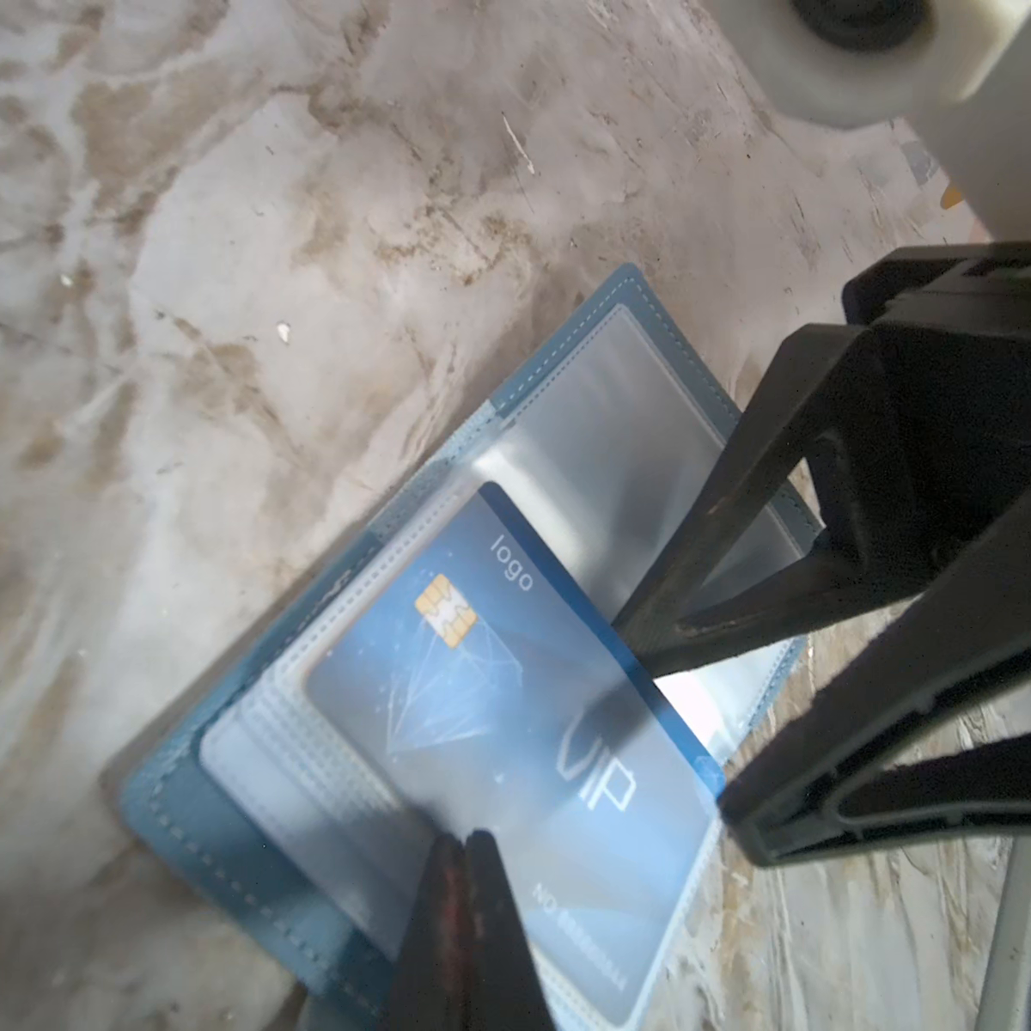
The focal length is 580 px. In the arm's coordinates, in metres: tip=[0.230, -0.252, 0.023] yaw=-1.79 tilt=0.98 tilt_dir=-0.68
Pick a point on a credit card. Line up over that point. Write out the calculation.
Credit card: at (504, 714)
Going straight down, the gripper lands at: (432, 857)
Offset right in the picture ~ 0.006 m
Offset up in the picture ~ 0.022 m
Picture right, in the arm's axes = (cos(yaw), sin(yaw)) = (cos(-1.79), sin(-1.79)) = (-0.217, -0.976)
Picture up, in the arm's axes = (-sin(yaw), cos(yaw)) = (0.976, -0.217)
Move = offset right * picture right + offset up * picture up = 0.006 * (-0.217, -0.976) + 0.022 * (0.976, -0.217) = (0.020, -0.011) m
Target = tip + move = (0.230, -0.252) + (0.020, -0.011) = (0.250, -0.263) m
Length of the move = sqrt(0.020**2 + (-0.011)**2) = 0.023 m
Already lined up (within 0.02 m)? 0.023 >= 0.02, so no
